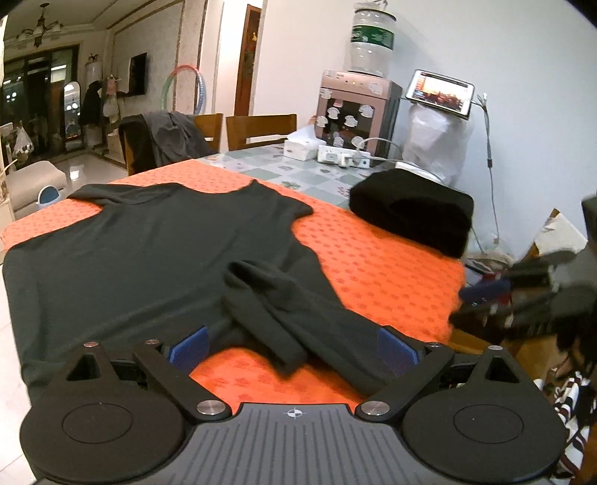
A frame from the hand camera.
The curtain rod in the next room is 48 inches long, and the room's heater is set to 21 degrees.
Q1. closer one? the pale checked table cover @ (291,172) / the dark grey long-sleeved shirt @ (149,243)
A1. The dark grey long-sleeved shirt

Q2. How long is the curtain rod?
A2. The curtain rod is 48 inches long.

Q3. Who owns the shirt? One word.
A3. Unknown

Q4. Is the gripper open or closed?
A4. The gripper is open.

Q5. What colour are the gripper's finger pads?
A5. Dark blue

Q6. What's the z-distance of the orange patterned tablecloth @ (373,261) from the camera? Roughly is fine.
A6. 0.43 m

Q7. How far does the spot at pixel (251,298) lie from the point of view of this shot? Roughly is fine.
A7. 0.29 m

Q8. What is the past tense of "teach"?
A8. The past tense of "teach" is "taught".

